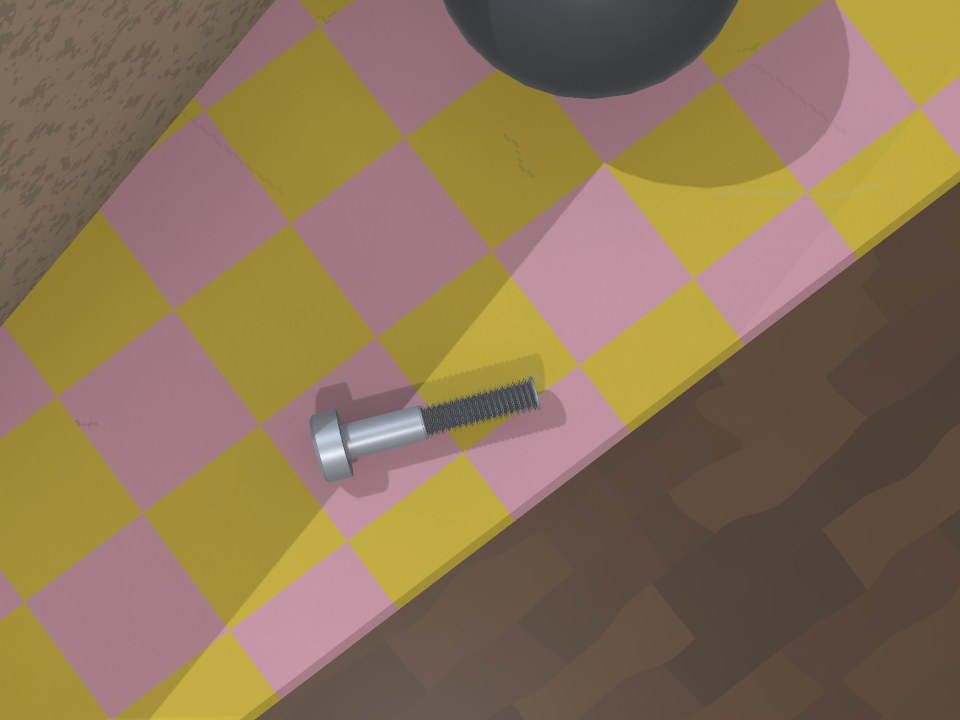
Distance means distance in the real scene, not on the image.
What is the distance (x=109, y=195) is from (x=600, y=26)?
0.121 meters

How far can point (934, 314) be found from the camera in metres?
1.018

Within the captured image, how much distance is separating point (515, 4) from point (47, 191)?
102mm

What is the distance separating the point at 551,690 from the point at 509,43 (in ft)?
2.335

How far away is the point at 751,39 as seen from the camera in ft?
1.254

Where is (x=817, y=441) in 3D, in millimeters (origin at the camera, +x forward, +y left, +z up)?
(1011, -202, -49)

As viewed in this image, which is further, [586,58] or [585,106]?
[585,106]

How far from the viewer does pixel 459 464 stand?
0.374 meters

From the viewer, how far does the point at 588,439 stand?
374 millimetres

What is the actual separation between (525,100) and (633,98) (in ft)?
0.080

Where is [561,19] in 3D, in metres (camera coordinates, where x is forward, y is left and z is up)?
(0.326, -0.016, 0.066)

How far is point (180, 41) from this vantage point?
13.69 inches

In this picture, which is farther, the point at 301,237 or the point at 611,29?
the point at 301,237

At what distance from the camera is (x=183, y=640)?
0.370 m

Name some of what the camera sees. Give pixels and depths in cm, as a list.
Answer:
- bolt (408, 425): 36.3 cm

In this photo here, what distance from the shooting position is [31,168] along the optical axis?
1.067ft

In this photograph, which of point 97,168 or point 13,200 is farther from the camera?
point 97,168

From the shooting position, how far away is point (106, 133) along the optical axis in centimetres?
34.8
